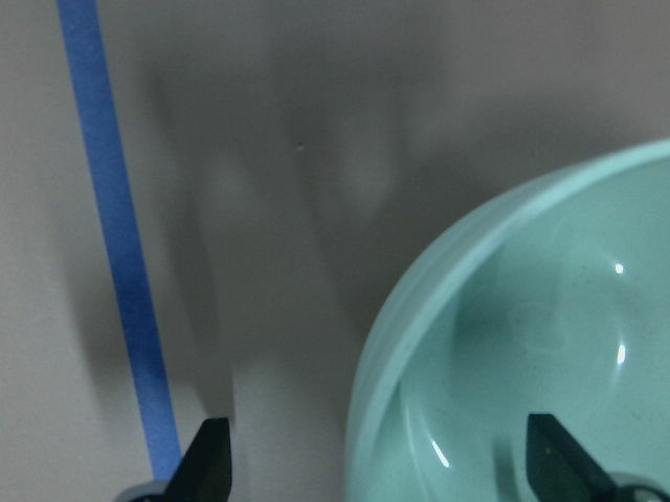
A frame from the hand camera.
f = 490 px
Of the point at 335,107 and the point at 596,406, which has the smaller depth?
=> the point at 335,107
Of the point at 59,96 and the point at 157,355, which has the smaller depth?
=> the point at 59,96
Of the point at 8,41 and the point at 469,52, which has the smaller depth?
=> the point at 8,41
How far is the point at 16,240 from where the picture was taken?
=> ~0.144 m
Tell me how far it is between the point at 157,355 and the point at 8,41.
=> ~0.100 m
